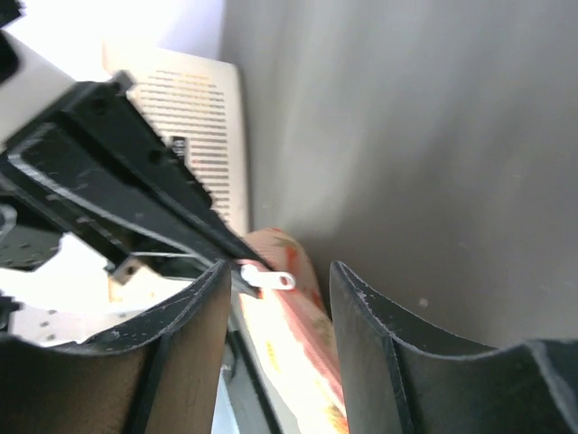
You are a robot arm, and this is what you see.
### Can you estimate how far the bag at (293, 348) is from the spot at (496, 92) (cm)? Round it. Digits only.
17

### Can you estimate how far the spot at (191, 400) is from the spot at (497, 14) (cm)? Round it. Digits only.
23

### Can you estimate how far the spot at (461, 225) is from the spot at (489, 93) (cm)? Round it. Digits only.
8

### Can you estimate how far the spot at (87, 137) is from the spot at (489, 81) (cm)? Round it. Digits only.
21

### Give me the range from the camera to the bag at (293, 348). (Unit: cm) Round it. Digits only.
15

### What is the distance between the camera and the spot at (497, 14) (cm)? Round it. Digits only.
19

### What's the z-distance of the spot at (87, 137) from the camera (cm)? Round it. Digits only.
16

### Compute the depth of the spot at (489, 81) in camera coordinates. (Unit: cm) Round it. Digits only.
19

